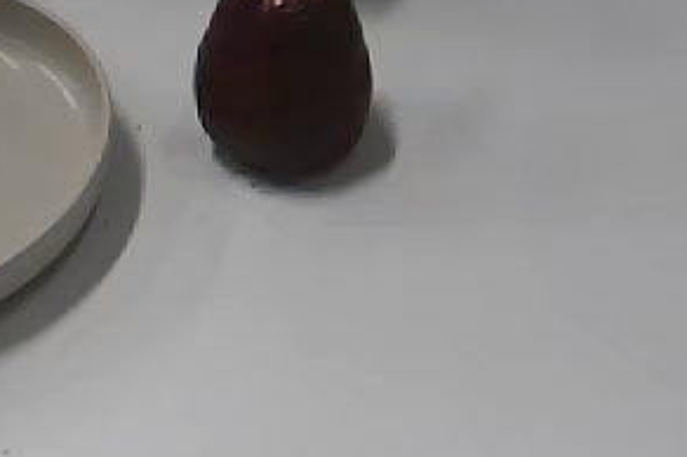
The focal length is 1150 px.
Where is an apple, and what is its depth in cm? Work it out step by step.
Pixel: (285, 62)
Endpoints: (196, 65), (370, 65)
Size in the image = 370 − 196 = 174 px
Physical size ≈ 6.9 cm
Distance = focal length × physical size ÷ size in the image = 1150 × 6.9 ÷ 174 = 45.6 cm
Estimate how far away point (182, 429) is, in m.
0.403
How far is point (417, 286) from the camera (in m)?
0.434
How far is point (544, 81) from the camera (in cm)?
49.6
